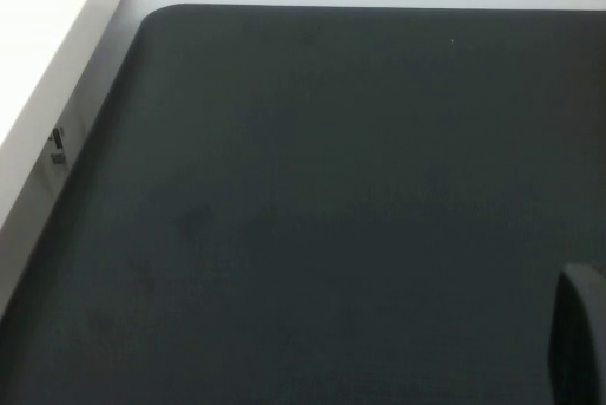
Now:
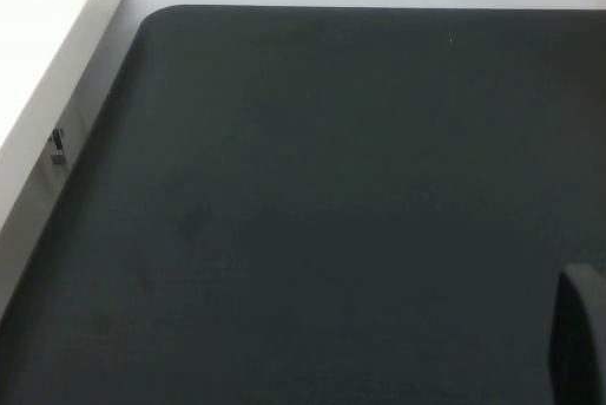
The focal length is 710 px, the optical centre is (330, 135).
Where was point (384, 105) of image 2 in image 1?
[385, 105]
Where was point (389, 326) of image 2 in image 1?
[390, 327]
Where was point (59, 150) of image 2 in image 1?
[59, 149]
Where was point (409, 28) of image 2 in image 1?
[410, 28]
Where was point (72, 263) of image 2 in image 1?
[72, 263]
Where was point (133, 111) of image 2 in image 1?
[134, 110]
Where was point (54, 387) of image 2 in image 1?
[54, 387]
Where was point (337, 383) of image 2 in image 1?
[338, 383]
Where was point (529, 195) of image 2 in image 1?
[530, 196]
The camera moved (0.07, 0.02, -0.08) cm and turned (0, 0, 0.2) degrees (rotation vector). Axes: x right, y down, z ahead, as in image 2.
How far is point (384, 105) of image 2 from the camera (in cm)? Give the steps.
Match in image 1: (385, 105)
Lens distortion: small
Without the rotation = (385, 105) rotated by (0, 0, -0.2) degrees = (385, 105)
Shift in x = 385 - 384 = 1 px, too small to triangulate
Estimated depth ~ 46.1 cm
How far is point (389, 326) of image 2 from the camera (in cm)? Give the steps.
Match in image 1: (390, 327)
Lens distortion: small
Without the rotation = (390, 327) rotated by (0, 0, -0.2) degrees = (391, 327)
Shift in x = 391 - 389 = 2 px, too small to triangulate
Estimated depth ~ 33.4 cm
